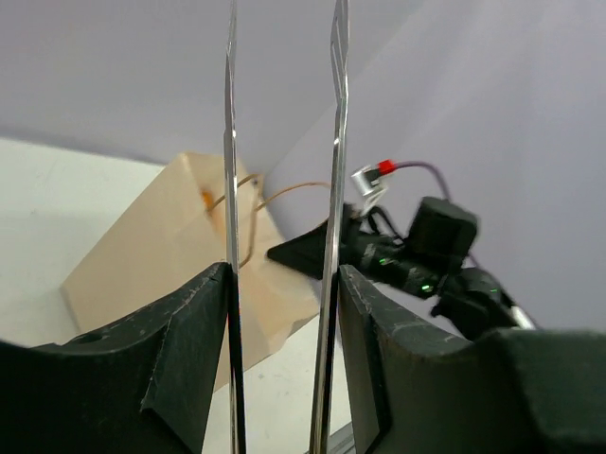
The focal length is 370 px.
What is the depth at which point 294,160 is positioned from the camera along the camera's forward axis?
107.7 centimetres

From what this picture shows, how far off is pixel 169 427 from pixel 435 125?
0.860 meters

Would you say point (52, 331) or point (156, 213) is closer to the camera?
point (156, 213)

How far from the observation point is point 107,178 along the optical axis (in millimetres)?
777

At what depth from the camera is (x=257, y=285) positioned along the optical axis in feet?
1.676

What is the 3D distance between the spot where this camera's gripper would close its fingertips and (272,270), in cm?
35.4

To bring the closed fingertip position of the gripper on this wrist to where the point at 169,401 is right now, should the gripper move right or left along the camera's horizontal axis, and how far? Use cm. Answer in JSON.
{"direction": "left", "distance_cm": 2.3}

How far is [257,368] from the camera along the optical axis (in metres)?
0.722

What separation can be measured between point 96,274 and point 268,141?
0.644 meters

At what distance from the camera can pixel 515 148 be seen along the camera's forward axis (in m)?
0.719

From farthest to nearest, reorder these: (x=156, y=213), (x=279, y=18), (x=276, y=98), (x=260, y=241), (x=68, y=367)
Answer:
1. (x=276, y=98)
2. (x=279, y=18)
3. (x=260, y=241)
4. (x=156, y=213)
5. (x=68, y=367)

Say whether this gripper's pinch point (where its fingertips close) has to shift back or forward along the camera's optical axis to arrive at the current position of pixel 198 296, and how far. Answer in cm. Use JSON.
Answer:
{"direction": "back", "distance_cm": 4.3}

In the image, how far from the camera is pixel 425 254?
418 millimetres

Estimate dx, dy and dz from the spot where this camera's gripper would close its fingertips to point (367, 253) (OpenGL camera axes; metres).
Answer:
(0.089, -0.009, -0.282)

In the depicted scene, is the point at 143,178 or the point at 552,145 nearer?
the point at 552,145

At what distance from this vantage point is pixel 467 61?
2.551 feet

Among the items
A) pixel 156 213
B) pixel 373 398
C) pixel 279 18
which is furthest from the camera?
pixel 279 18

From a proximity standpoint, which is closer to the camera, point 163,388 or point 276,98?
point 163,388

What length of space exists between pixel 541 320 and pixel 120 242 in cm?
74.1

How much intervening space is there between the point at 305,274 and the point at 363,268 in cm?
7.0

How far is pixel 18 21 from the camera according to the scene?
0.533 metres

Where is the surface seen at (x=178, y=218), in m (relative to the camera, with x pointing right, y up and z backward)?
(-0.131, 0.014, -0.416)

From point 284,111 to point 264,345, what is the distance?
0.745m

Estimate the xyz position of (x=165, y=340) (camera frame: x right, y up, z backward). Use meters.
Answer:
(-0.028, -0.024, -0.080)

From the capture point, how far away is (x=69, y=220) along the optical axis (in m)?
0.656

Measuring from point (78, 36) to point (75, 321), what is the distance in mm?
448

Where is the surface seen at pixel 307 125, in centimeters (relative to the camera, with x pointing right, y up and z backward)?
(3.2, 29.9, -105.4)
